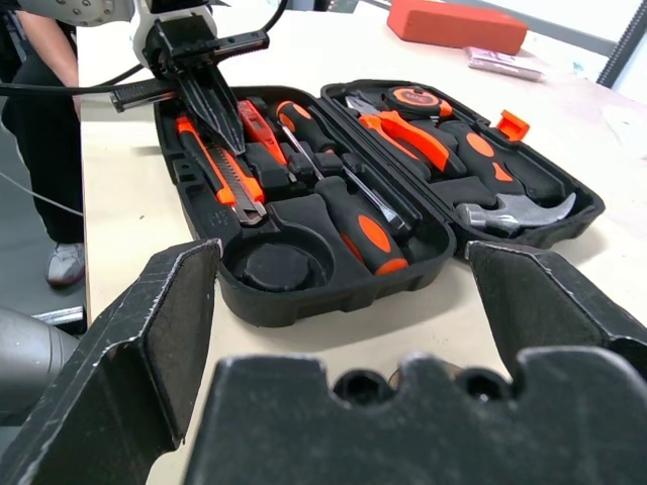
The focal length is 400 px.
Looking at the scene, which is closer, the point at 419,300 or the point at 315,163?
the point at 419,300

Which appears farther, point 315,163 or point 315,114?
point 315,114

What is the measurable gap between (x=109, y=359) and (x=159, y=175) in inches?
10.04

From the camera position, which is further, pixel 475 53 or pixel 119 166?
pixel 475 53

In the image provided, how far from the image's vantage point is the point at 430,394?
0.150 ft

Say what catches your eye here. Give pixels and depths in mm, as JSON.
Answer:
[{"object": "pliers", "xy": [408, 133], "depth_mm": 337}, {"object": "round pocket", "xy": [275, 265], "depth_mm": 214}]

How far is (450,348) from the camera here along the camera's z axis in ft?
0.687

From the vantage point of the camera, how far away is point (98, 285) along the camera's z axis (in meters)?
0.207

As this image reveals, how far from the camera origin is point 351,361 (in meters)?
0.194

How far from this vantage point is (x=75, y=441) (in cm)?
5.2

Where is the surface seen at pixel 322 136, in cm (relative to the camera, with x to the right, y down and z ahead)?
(0.3, -8.2, 31.9)

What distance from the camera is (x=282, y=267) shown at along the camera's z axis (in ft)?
0.699

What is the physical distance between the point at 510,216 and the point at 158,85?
0.875 feet

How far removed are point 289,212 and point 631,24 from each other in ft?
2.848

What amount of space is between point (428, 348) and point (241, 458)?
18.3 cm

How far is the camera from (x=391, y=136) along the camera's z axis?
348 millimetres

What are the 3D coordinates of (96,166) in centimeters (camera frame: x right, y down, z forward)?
(-16.0, -5.3, 28.6)

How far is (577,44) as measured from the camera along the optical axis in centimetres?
81.0
